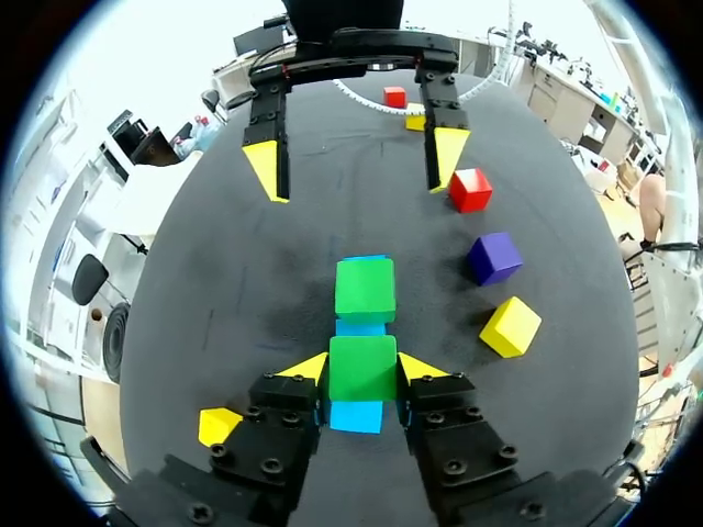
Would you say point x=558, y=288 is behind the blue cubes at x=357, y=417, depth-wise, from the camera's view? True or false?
true
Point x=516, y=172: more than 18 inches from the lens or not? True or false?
false
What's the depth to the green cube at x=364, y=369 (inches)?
3.9
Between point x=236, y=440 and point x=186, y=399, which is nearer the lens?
point x=236, y=440
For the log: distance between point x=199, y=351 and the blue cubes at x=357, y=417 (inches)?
6.5
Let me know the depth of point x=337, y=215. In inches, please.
8.7
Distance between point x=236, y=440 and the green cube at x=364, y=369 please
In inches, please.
2.6
